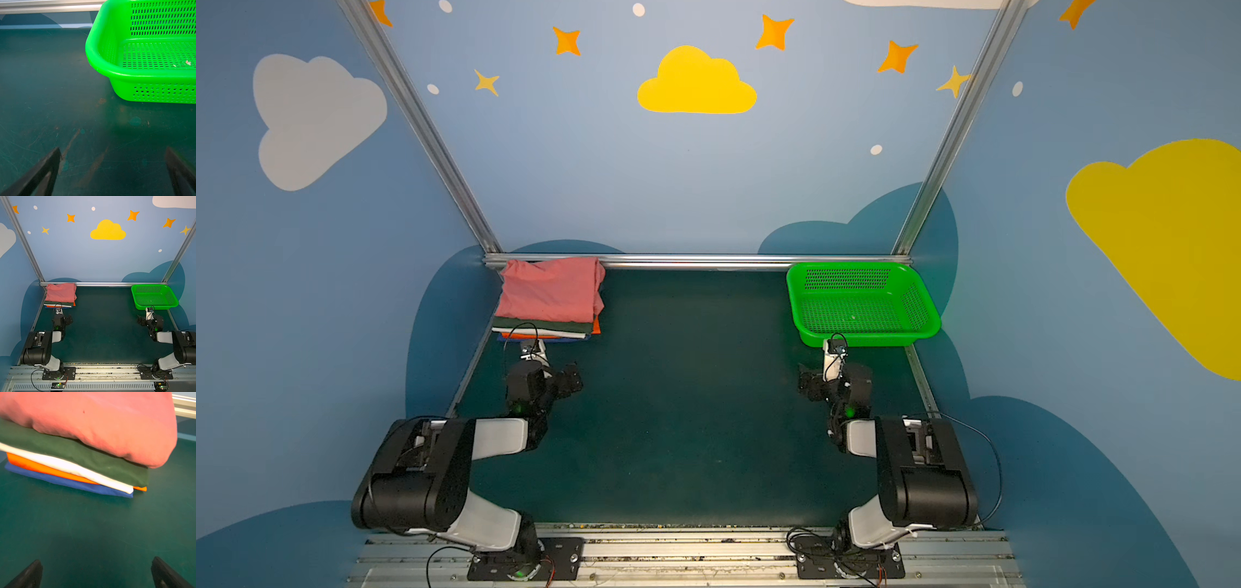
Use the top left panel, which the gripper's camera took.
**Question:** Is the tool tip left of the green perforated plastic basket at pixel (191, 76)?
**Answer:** Yes

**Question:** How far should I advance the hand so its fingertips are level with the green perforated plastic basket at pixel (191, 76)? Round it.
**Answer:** Something like 4 centimeters.

